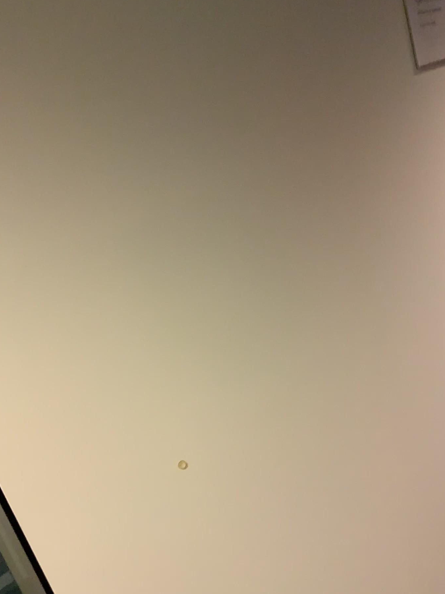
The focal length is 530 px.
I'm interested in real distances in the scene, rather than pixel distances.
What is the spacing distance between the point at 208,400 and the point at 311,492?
0.98ft

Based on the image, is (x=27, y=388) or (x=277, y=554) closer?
(x=27, y=388)

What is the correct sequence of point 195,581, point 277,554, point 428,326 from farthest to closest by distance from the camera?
point 428,326
point 277,554
point 195,581

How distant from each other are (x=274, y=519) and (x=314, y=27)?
0.84 meters

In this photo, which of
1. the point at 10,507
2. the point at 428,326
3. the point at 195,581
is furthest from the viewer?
the point at 428,326

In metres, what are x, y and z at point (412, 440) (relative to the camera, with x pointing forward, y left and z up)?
(1.12, -0.41, -0.31)

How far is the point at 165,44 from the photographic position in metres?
0.73

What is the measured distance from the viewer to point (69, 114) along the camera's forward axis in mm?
658

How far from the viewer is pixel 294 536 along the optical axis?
36.5 inches

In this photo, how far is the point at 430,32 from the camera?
1.08 m

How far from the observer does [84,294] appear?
2.24ft

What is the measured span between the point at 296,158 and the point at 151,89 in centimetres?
28

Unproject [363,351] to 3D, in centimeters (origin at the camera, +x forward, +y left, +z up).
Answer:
(101, -27, -10)

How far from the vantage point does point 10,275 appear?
0.63 m

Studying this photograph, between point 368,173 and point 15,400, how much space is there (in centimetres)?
73

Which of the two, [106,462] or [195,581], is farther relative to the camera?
[195,581]

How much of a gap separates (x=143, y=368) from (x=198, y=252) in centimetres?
19

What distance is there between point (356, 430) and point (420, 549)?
0.38m

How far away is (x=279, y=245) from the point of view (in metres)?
0.87

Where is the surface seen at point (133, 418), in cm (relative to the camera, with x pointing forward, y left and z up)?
(73, 12, -17)

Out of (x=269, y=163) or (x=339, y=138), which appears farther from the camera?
(x=339, y=138)

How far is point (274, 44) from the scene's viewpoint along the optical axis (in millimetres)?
846

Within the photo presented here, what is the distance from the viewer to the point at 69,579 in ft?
2.25
